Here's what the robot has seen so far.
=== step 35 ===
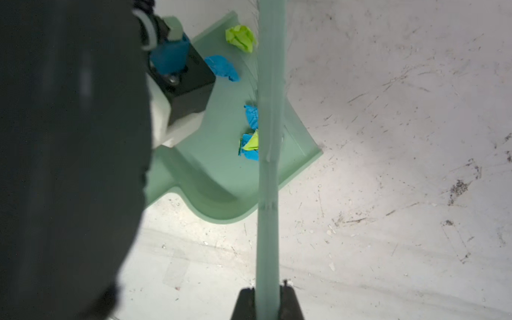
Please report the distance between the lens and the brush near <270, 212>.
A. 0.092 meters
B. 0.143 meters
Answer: A
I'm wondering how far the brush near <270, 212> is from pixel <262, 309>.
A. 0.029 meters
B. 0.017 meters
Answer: A
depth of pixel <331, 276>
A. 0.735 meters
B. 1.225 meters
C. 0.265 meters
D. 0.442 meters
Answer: C
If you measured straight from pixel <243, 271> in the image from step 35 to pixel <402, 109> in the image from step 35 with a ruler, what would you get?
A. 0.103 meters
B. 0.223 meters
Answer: B
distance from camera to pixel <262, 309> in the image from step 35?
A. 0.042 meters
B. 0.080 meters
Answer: B
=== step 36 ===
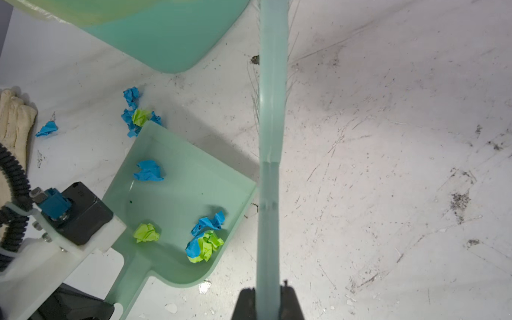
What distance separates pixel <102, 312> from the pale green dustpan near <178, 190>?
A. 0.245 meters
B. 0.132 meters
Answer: B
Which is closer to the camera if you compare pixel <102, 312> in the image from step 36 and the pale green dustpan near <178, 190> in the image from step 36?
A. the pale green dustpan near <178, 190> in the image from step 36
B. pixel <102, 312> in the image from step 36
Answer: B
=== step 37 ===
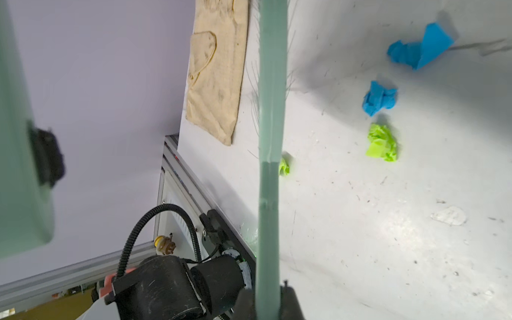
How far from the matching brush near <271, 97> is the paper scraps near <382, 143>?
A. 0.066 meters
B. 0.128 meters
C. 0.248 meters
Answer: B
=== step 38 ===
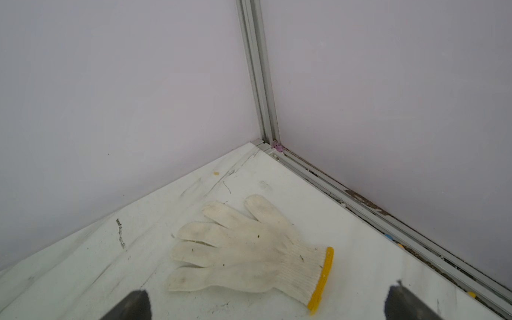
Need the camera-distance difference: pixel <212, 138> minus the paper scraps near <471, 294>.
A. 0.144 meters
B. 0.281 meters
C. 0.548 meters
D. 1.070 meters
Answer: B
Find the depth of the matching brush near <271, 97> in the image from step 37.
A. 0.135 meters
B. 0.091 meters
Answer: B
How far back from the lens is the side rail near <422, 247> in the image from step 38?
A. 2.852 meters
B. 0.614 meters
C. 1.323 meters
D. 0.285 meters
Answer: D
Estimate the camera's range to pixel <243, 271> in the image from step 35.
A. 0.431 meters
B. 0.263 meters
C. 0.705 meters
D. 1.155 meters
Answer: B
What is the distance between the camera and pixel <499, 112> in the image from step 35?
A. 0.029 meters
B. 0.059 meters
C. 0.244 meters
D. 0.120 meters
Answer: C
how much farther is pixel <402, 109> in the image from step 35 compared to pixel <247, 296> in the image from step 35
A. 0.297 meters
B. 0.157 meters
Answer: B
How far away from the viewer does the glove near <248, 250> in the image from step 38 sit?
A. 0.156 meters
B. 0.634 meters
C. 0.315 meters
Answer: C
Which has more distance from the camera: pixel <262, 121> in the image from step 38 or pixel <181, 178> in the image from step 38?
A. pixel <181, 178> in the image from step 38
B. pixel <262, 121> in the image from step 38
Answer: B
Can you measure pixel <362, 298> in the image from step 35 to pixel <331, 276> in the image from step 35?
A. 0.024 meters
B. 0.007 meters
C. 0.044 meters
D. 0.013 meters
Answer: C
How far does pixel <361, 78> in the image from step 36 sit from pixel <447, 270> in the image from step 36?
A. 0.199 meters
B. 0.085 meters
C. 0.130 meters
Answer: A
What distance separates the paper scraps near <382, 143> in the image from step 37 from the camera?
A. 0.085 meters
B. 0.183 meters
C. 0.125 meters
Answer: B
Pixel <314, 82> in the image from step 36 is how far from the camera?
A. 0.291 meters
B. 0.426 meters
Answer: A
